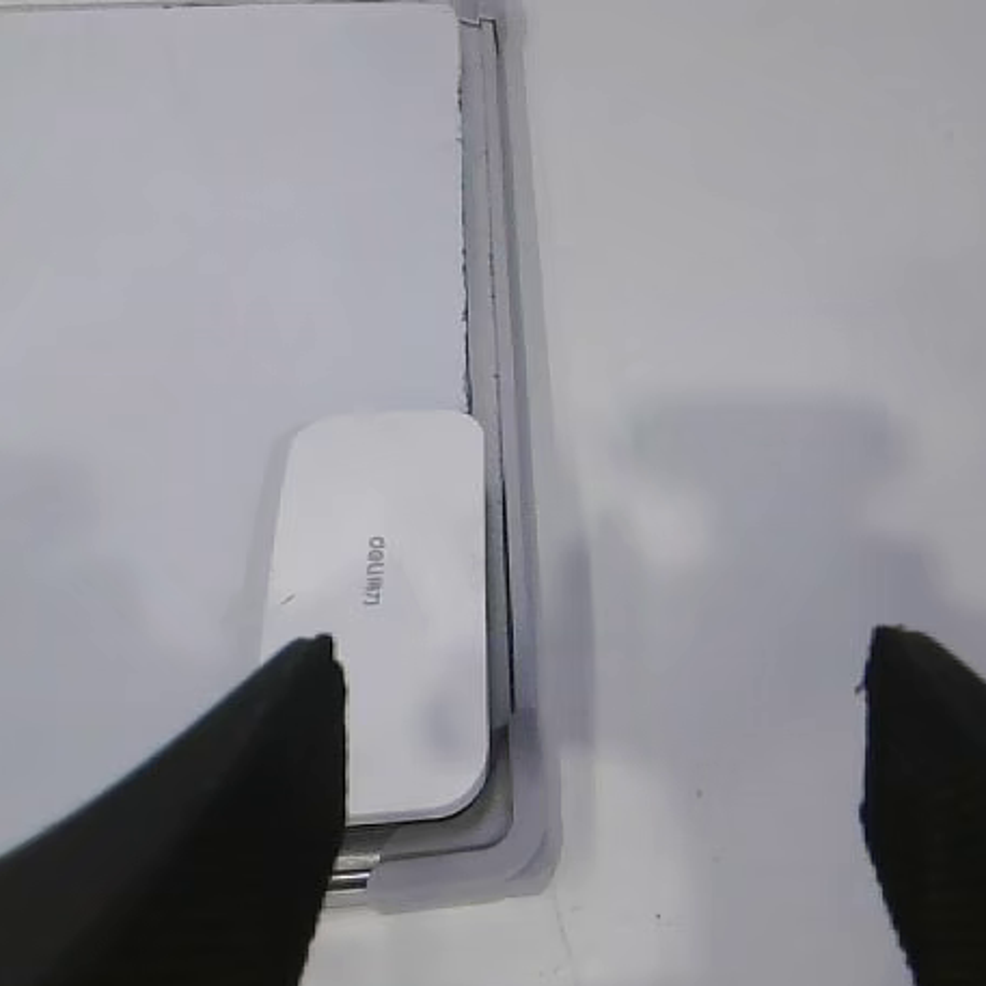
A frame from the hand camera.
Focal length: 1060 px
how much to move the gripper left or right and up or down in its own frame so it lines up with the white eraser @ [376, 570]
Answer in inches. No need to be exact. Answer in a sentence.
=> The gripper should go 2 inches left and 3 inches down.
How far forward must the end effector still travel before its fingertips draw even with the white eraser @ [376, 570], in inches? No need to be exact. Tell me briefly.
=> Around 6 inches to go.
